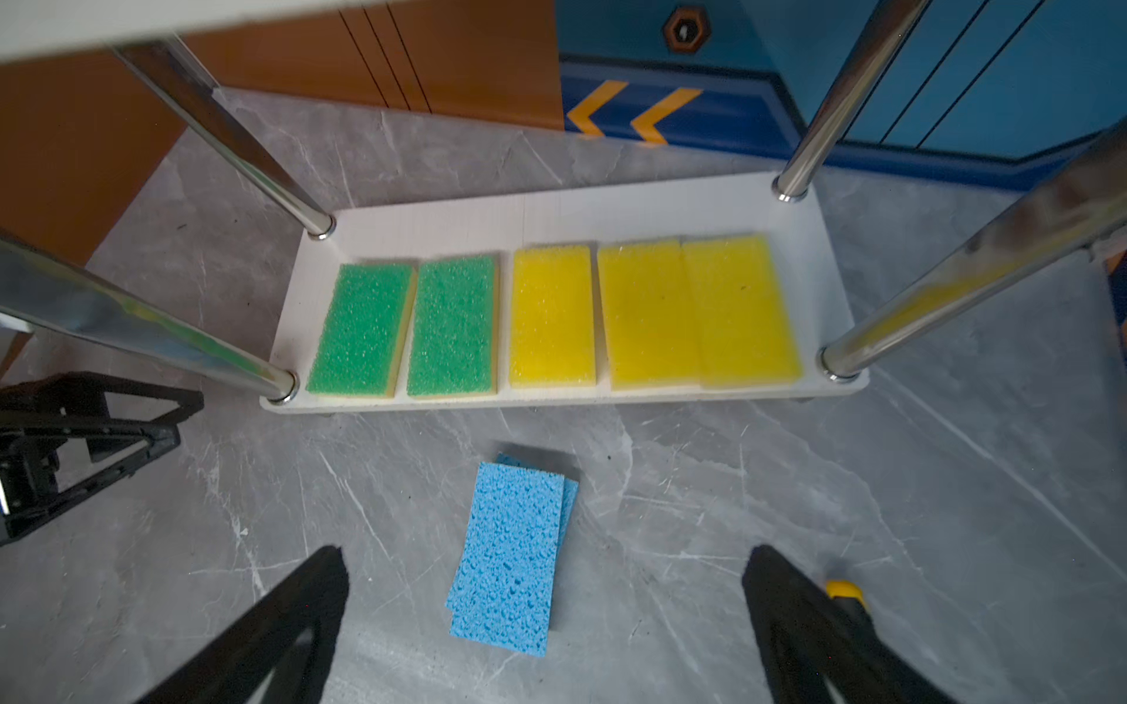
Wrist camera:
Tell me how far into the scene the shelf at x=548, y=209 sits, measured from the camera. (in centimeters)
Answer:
38.4
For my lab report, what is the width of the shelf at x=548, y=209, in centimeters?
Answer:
19.8
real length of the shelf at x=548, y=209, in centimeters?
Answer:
50.0
